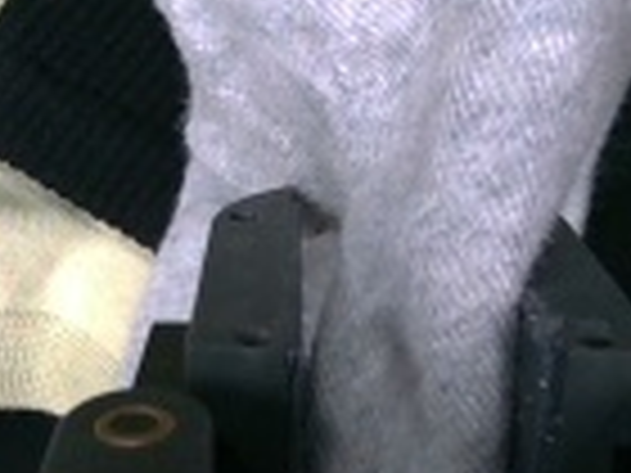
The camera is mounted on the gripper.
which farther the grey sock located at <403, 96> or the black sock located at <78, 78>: black sock
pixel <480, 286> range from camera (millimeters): 85
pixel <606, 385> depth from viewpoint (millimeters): 78
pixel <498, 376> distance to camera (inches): 3.4
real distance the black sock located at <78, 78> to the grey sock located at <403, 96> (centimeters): 9.3
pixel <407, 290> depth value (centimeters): 8.7
